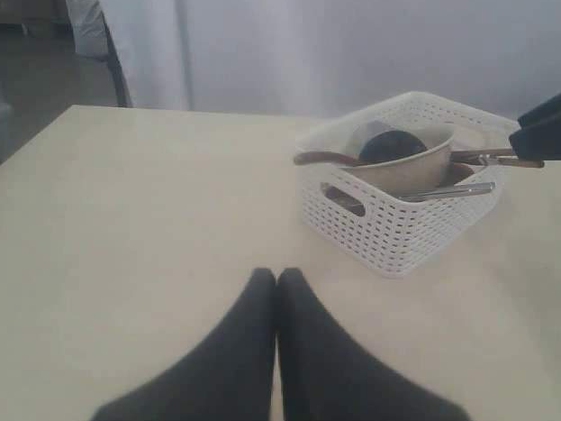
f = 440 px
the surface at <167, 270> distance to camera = 411 mm
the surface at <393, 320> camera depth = 369 mm
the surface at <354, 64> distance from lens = 868 mm
